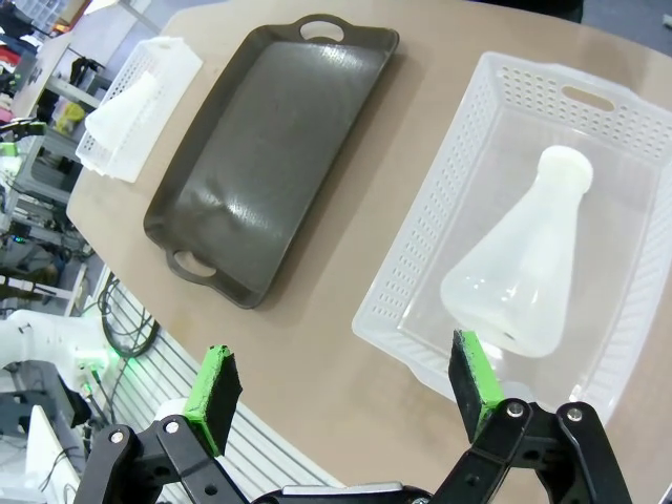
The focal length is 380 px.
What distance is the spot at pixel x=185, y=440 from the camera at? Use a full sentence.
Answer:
The camera sees the spot at pixel x=185, y=440 at a depth of 9.7 centimeters.
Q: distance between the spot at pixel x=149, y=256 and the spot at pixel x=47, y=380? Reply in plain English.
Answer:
Straight-line distance, the spot at pixel x=149, y=256 to the spot at pixel x=47, y=380: 291.6 centimeters.
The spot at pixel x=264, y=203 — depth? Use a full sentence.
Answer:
Looking through the camera, the spot at pixel x=264, y=203 is about 47.4 centimeters away.
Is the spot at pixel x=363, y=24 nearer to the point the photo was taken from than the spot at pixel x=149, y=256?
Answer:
Yes.
